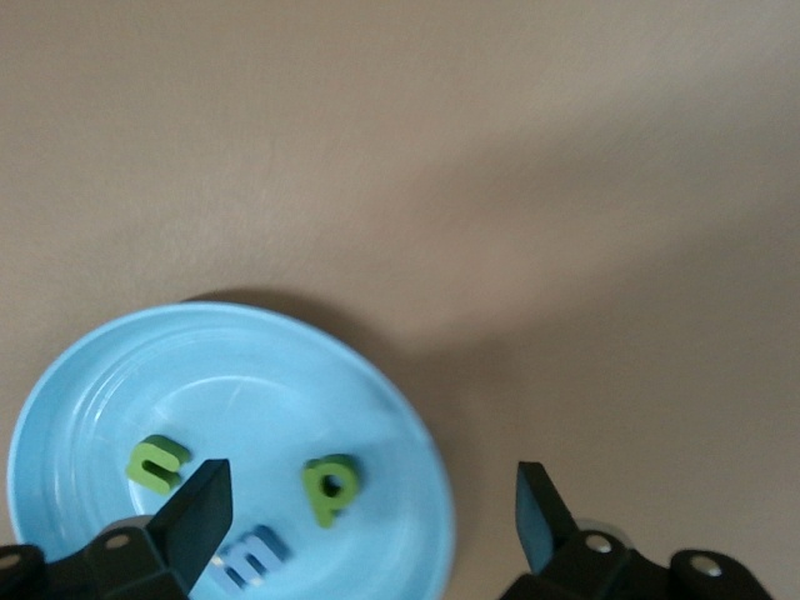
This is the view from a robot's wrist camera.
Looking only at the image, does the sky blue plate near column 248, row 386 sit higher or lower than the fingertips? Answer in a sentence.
The sky blue plate near column 248, row 386 is higher in the image.

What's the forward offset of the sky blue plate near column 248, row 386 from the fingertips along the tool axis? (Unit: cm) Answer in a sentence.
Projected onto the approach axis, the distance from the fingertips to the sky blue plate near column 248, row 386 comes to 6.0 centimeters.

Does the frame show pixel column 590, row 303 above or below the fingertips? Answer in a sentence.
Pixel column 590, row 303 appears above the fingertips in the frame.

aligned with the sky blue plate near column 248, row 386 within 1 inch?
nope

